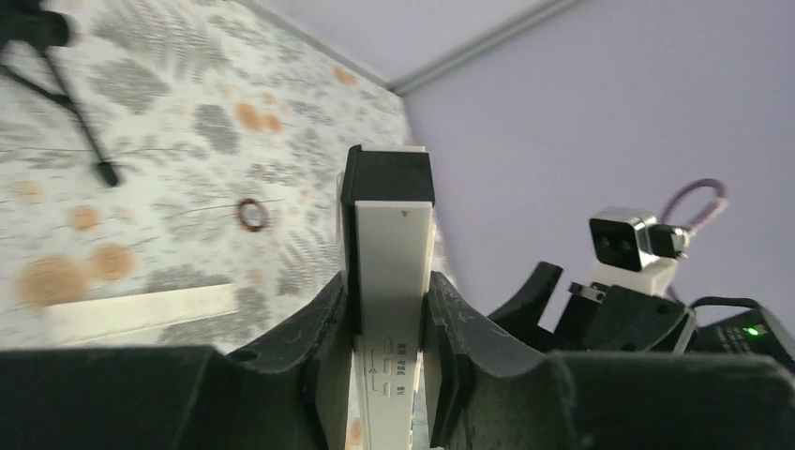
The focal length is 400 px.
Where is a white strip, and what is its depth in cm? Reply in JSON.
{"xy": [86, 321], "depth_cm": 28.8}
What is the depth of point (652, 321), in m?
0.241
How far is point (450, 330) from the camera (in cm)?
8.9
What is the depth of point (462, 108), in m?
0.923
